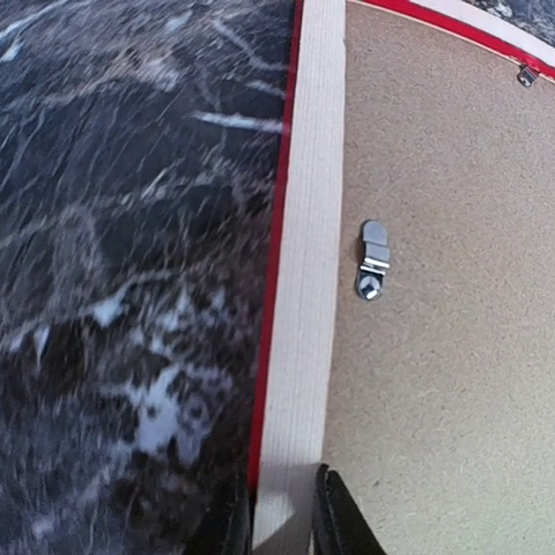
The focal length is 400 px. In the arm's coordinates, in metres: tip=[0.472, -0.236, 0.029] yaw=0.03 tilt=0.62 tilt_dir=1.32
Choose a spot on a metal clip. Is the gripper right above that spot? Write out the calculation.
Metal clip: pixel (376, 265)
Going straight down, the gripper lands at: (271, 471)
Error right in the picture ≈ 0.030 m
Error up in the picture ≈ 0.059 m
Picture right, in the arm's axes = (cos(yaw), sin(yaw)) = (cos(0.03), sin(0.03)) = (1.000, 0.030)
Picture up, in the arm's axes = (-sin(yaw), cos(yaw)) = (-0.030, 1.000)
Move = error right · picture right + error up · picture up = 0.030 · (1.000, 0.030) + 0.059 · (-0.030, 1.000) = (0.028, 0.060) m
New position = tip + move = (0.472, -0.236) + (0.028, 0.060) = (0.500, -0.176) m
Length of the move = √(0.028² + 0.060²) = 0.066 m
Lined up (within 0.02 m)? 0.066 ≥ 0.02, so no
